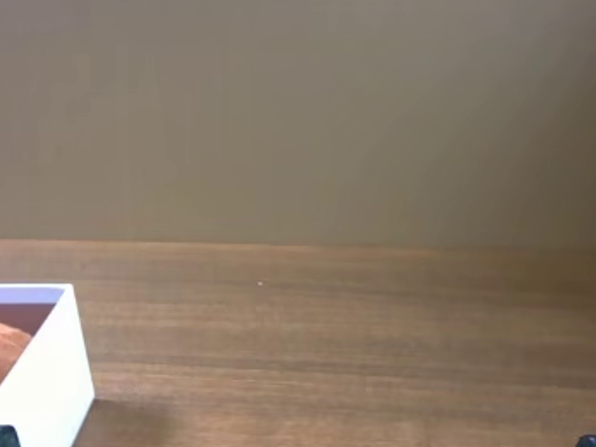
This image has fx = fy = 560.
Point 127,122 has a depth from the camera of 600 millimeters.
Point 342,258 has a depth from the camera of 610 millimeters.
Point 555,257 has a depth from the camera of 612 millimeters.
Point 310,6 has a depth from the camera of 546 millimeters.
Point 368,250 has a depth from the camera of 629 millimeters.
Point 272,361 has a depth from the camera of 434 millimeters.
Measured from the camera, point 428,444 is 350 millimeters away.
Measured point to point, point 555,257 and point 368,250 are 207 millimeters apart.
